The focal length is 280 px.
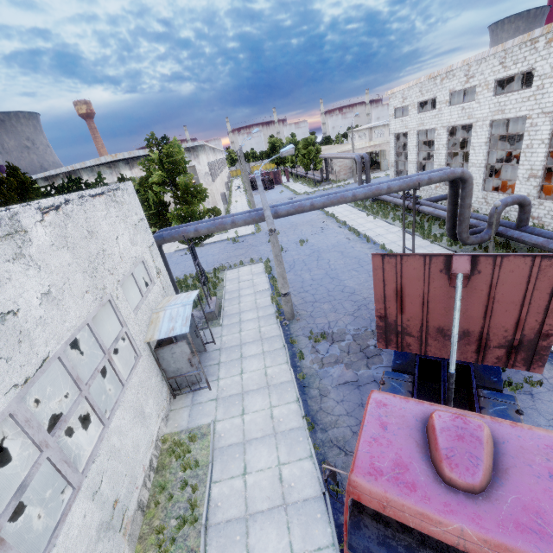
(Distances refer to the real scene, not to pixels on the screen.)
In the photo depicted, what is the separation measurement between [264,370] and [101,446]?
6.16 meters

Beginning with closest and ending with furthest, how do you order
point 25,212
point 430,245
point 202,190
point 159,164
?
1. point 25,212
2. point 159,164
3. point 202,190
4. point 430,245

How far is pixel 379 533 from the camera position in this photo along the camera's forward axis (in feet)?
14.0

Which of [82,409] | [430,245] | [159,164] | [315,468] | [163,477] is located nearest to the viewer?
[315,468]

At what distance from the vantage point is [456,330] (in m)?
5.23

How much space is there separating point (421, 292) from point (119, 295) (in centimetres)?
854

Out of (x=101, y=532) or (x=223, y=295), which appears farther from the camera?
(x=223, y=295)

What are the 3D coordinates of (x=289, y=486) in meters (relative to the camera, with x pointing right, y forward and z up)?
(0.36, 7.42, -5.62)

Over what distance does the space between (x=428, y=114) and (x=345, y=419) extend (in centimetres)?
2939

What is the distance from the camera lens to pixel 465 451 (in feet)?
12.2

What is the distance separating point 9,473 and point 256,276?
14.7m

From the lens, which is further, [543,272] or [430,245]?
[430,245]

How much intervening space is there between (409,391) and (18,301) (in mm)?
9225

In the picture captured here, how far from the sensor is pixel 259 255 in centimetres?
2403

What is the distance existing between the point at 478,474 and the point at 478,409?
12.6ft

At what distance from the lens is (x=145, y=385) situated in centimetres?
910

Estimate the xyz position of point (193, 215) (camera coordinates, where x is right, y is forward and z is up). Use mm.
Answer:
(-4943, 16391, 3611)

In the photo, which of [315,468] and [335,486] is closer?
[335,486]

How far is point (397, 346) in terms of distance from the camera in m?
6.63

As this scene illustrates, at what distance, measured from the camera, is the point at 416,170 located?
1190 inches

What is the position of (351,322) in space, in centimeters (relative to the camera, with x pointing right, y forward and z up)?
(357, 1322, -221)

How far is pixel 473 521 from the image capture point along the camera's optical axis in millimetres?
3324

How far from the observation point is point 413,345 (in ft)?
21.1
